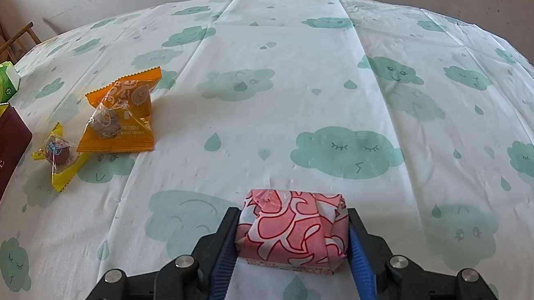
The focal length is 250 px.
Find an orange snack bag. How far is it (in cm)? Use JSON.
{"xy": [124, 113], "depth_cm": 15.0}
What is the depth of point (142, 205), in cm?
12.9
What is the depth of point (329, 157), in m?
0.154
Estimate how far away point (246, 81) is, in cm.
20.4
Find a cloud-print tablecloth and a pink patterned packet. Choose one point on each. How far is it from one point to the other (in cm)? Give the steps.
Cloud-print tablecloth: pixel (335, 94), depth ≈ 19.3 cm
Pink patterned packet: pixel (293, 227), depth ≈ 9.8 cm
Difference in the image plane ≈ 8.2 cm
Depth difference = 19.3 - 9.8 = 9.5 cm
Distance = sqrt(difference in the image plane^2 + depth difference^2) = sqrt(8.2^2 + 9.5^2) = 12.5 cm
